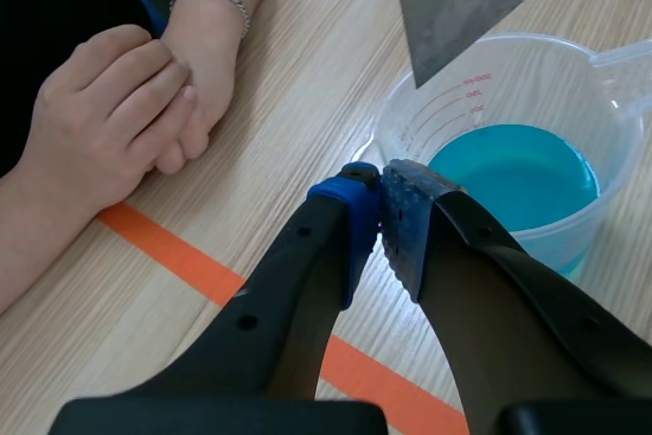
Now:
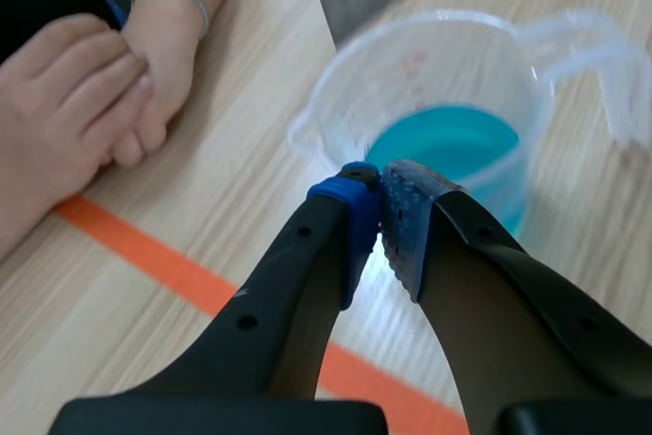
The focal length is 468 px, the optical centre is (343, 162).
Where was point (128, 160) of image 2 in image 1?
[171, 168]
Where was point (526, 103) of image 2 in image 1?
[602, 132]
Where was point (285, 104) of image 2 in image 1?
[329, 113]
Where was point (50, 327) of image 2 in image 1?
[100, 338]
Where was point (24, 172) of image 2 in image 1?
[70, 182]
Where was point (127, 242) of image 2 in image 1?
[172, 253]
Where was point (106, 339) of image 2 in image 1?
[155, 353]
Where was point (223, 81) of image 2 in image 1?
[263, 86]
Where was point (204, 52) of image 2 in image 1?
[242, 55]
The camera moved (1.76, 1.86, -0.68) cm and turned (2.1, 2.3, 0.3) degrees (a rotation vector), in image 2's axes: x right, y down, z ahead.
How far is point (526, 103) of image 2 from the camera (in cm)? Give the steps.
Match in image 1: (602, 132)
Lens distortion: small
Without the rotation = (602, 132) rotated by (-2.1, -2.3, -0.3) degrees = (577, 148)
Parallax in x = 577 − 526 = 51 px
Pixels from centre = 577 − 343 = 234 px
Depth = (focal length × move right − pixels from centre × move ahead) / parallax = (468 × 1.76 − 234 × (-0.68)) / 51 = (823.68 − (-159.12)) / 51 = 982.8 / 51 = 19.3 cm
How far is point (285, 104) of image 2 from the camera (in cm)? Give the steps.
Match in image 1: (329, 113)
Lens distortion: small
Without the rotation = (329, 113) rotated by (-2.1, -2.3, -0.3) degrees = (310, 130)
Parallax in y = 130 − 104 = 26 px
Pixels from centre = 130 − 162 = -32 px
Depth = (focal length × move down − pixels from centre × move ahead) / parallax = (468 × 1.86 − (-32) × (-0.68)) / 26 = (870.48 − 21.76) / 26 = 848.72 / 26 = 32.6 cm
